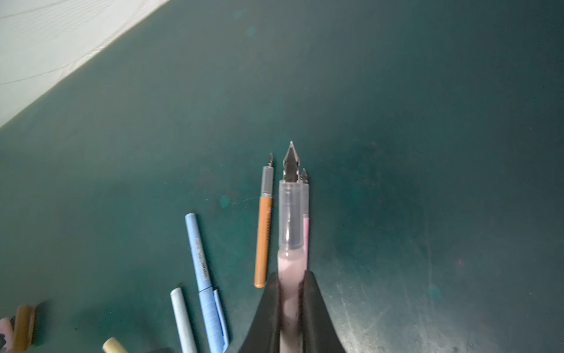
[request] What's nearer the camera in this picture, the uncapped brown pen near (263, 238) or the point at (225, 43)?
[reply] The uncapped brown pen near (263, 238) is nearer.
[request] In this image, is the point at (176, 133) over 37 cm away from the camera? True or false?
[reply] False
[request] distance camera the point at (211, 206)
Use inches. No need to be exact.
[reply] Approximately 9 in.
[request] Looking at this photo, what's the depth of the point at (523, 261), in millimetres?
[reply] The depth is 137 mm.
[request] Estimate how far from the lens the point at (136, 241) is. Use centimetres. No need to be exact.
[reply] It's about 26 cm away.
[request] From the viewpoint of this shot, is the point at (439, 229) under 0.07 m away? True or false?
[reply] False
